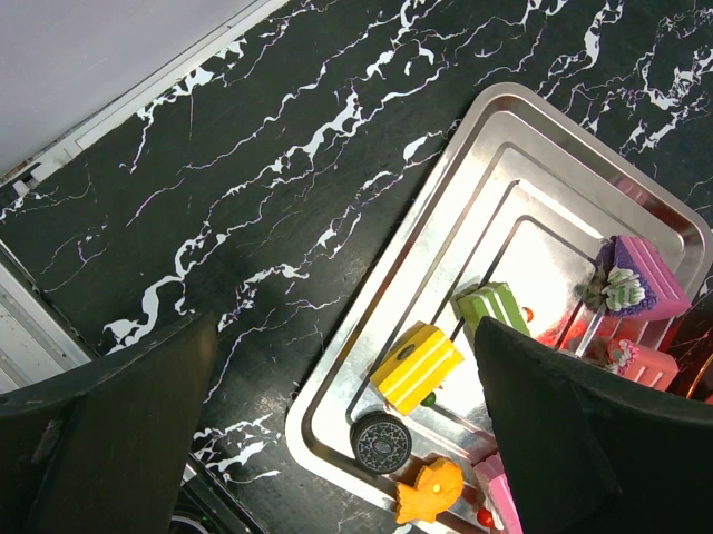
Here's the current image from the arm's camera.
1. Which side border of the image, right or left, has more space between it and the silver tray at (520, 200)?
Left.
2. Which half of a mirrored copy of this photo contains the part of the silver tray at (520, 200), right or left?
Left.
